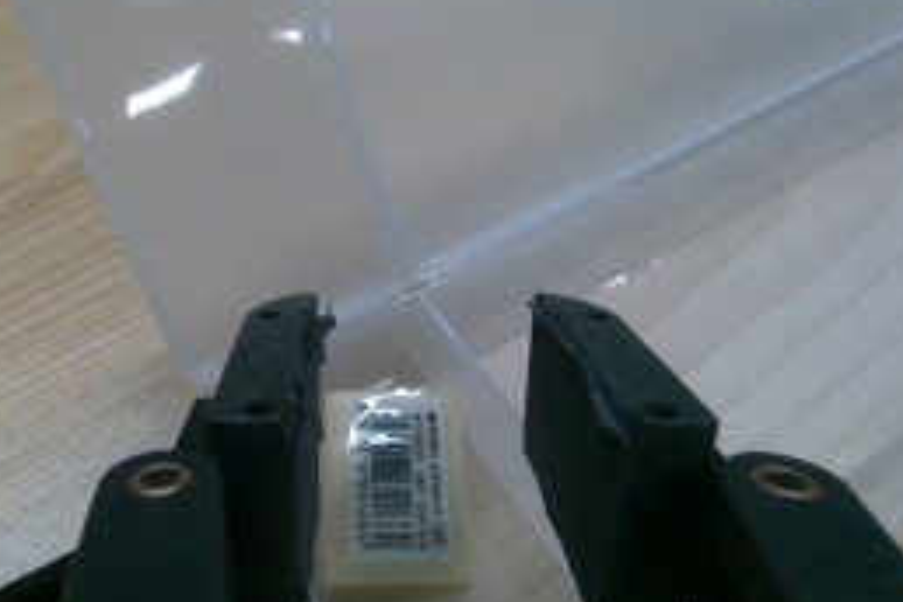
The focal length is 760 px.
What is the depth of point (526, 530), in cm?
13.1
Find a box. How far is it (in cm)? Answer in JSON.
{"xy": [708, 113], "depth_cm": 15.7}
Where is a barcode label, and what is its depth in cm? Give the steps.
Position in the image: (397, 463)
Edge pixels: (399, 393), (399, 561)
Size in pixels = 561 - 393 = 168 px
Physical size ~ 2.7 cm
Distance from the camera = focal length * physical size / size in pixels = 760 * 2.7 / 168 = 12.2 cm
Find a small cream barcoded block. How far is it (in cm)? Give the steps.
Position in the image: (393, 519)
Edge pixels: (393, 390), (393, 586)
Size in pixels = 586 - 390 = 196 px
Physical size ~ 3.1 cm
Distance from the camera = focal length * physical size / size in pixels = 760 * 3.1 / 196 = 12.0 cm
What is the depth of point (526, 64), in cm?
13.8
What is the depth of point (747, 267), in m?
0.16
